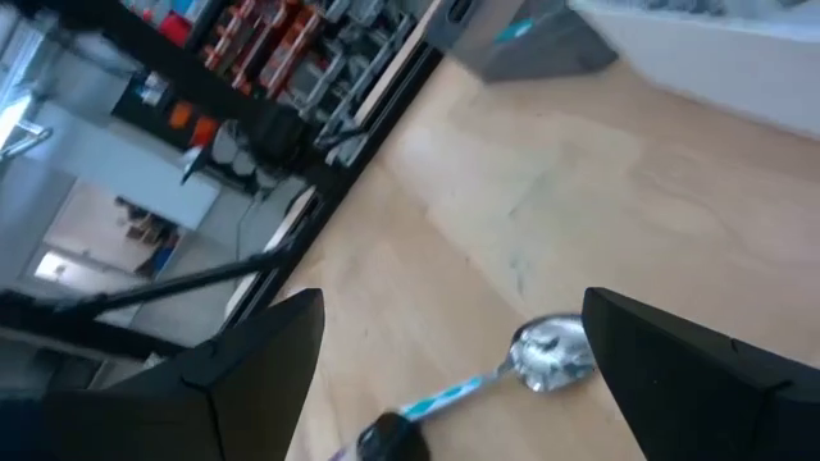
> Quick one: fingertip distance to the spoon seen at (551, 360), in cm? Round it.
15 cm
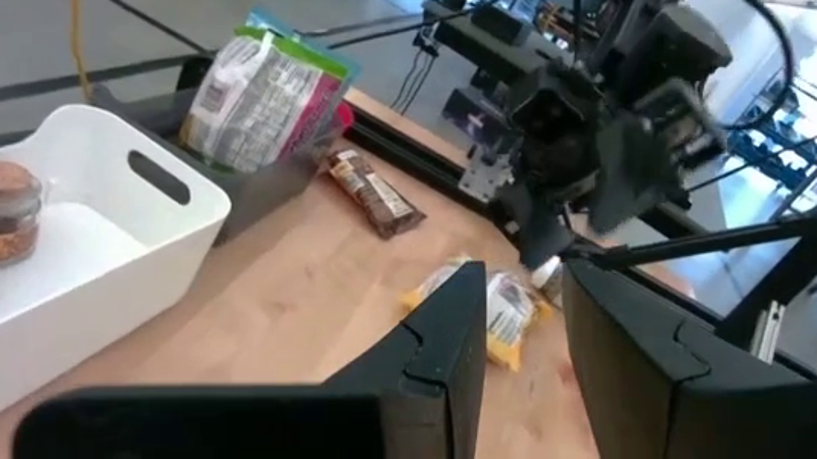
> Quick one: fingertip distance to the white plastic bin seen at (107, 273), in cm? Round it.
24 cm
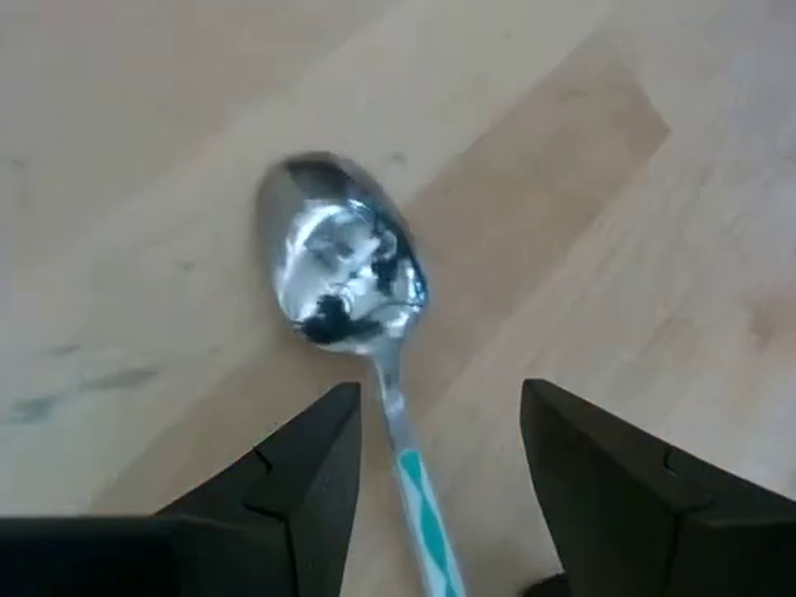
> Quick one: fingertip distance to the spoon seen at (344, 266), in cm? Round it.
4 cm
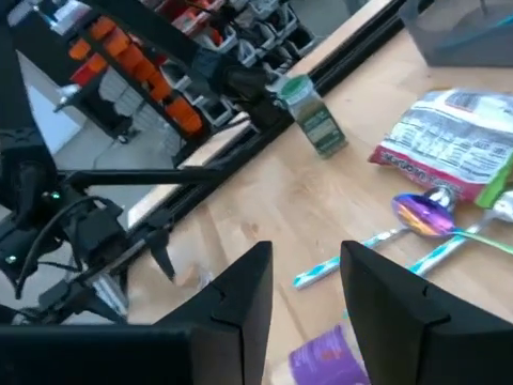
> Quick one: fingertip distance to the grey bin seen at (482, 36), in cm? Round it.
39 cm
